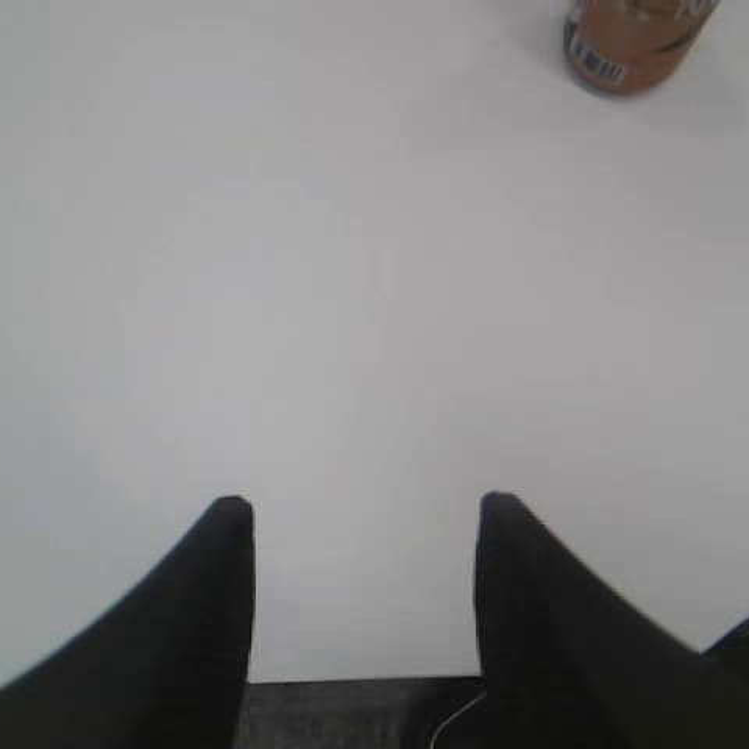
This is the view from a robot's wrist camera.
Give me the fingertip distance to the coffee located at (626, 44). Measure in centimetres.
28.3cm
